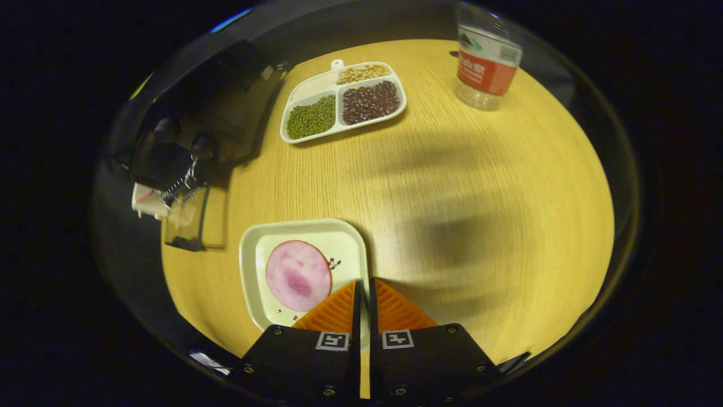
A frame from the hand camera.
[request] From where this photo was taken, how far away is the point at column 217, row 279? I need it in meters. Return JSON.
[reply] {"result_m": 0.196}
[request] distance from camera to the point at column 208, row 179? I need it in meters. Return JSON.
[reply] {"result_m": 0.195}
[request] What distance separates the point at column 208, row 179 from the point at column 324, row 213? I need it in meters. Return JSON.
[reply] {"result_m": 0.206}
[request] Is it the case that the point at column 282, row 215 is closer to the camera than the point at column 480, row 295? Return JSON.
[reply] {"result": false}
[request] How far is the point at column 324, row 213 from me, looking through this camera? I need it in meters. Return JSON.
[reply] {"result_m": 0.163}
